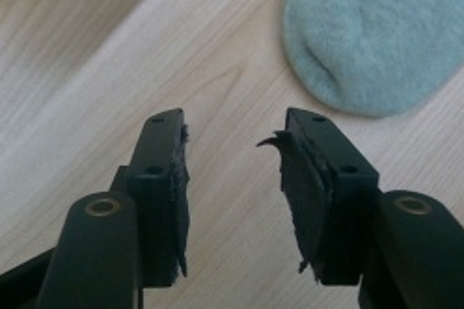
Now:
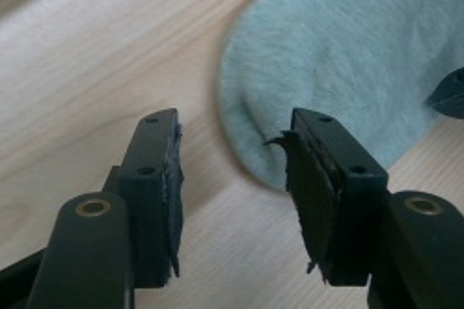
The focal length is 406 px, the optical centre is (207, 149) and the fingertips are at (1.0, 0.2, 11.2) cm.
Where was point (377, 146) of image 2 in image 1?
[431, 59]
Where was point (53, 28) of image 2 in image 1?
[153, 25]
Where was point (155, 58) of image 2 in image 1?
[230, 29]
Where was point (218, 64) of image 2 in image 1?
[281, 22]
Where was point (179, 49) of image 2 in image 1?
[248, 17]
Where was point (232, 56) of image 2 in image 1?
[290, 13]
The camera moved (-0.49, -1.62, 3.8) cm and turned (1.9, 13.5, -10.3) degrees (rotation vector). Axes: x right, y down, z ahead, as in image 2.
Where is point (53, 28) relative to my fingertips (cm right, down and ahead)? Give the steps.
In image 1: (153, 25)
Lens distortion: small
With the camera's turn undone = (153, 25) rotated by (-1.9, -13.5, 10.3) degrees = (76, 16)
Shift in x = 76 - 53 = 23 px
Pixels from centre = 76 - 207 = -131 px
Depth = (focal length · move right - pixels from centre · move ahead) / shift = (406 · (-0.49) - (-131) · 3.8) / 23 = (-198.94 - (-497.8)) / 23 = 298.86 / 23 = 13.0 cm
Right of the camera = (x - centre x) · depth / focal length = (53 - 207) · 13.0 / 406 = -4.9 cm
Down from the camera = (y - centre y) · depth / focal length = (28 - 149) · 13.0 / 406 = -3.9 cm
Offset = (right, down, depth) - fingertips = (-4.9, -3.9, 13.0) - (1.0, 0.2, 11.2) = (-5.9, -4.1, 1.8) cm
Would closing now pinch that exact spot? no
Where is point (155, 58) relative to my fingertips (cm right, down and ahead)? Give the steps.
In image 1: (230, 29)
Lens distortion: small
With the camera's turn undone = (230, 29) rotated by (-1.9, -13.5, 10.3) degrees = (154, 40)
Shift in y = 40 - 58 = -18 px
Pixels from centre = 40 - 149 = -109 px
Depth = (focal length · move down - pixels from centre · move ahead) / shift = (406 · (-1.62) - (-109) · 3.8) / (-18) = (-657.72 - (-414.2)) / (-18) = -243.52 / (-18) = 13.5 cm
Right of the camera = (x - centre x) · depth / focal length = (155 - 207) · 13.5 / 406 = -1.7 cm
Down from the camera = (y - centre y) · depth / focal length = (58 - 149) · 13.5 / 406 = -3.0 cm
Offset = (right, down, depth) - fingertips = (-1.7, -3.0, 13.5) - (1.0, 0.2, 11.2) = (-2.7, -3.2, 2.3) cm
Would closing now pinch that exact spot? no
